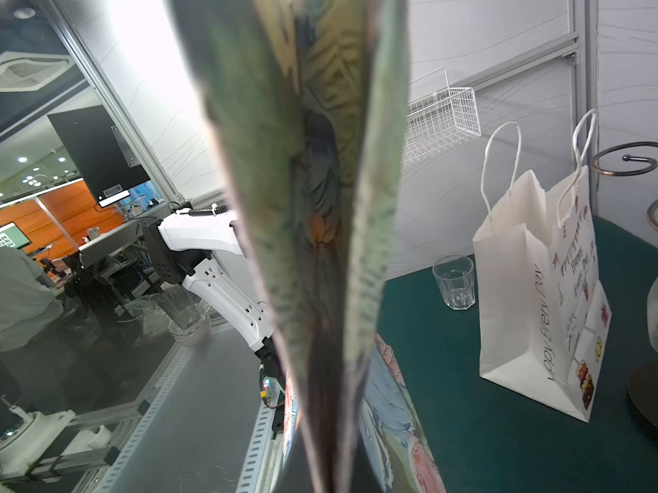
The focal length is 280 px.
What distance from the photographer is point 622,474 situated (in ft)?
1.132

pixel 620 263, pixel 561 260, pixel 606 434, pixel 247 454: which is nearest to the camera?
pixel 561 260

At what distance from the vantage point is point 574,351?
15.34 inches

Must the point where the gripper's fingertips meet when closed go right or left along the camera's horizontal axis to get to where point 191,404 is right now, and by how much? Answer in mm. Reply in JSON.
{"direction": "left", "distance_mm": 341}

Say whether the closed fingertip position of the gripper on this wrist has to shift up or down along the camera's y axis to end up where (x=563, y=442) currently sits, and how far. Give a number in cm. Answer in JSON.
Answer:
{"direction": "down", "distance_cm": 20.0}

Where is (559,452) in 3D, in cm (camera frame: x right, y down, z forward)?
(30.7, 25.7, 38.2)

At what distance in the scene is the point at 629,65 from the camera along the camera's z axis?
511mm

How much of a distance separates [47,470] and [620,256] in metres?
1.360

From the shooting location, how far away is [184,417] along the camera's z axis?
2.169 feet

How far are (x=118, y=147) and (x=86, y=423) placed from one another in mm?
710

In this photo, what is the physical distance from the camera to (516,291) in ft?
1.250

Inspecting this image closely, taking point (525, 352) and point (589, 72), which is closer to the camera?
point (525, 352)

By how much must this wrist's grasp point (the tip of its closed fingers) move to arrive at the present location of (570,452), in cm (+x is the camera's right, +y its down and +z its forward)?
(31.9, 20.6, 28.2)

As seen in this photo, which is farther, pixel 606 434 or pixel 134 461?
pixel 134 461

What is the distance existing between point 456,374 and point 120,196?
95.6 cm

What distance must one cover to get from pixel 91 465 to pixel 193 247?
1.922ft

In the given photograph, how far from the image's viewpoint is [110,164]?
769mm

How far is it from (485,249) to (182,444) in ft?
2.285

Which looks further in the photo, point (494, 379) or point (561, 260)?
point (494, 379)

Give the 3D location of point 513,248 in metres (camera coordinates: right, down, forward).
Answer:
(0.239, 0.002, 0.367)

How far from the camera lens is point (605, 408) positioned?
402 millimetres

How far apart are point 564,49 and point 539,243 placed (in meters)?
0.496

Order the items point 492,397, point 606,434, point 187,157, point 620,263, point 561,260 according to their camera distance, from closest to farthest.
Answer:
point 561,260 → point 606,434 → point 492,397 → point 620,263 → point 187,157

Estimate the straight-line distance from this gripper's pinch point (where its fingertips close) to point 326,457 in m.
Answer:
0.027

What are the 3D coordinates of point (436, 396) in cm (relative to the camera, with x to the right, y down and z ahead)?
(19.0, 24.5, 49.8)

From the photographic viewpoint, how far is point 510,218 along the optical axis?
1.339 feet

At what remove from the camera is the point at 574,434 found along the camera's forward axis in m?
0.392
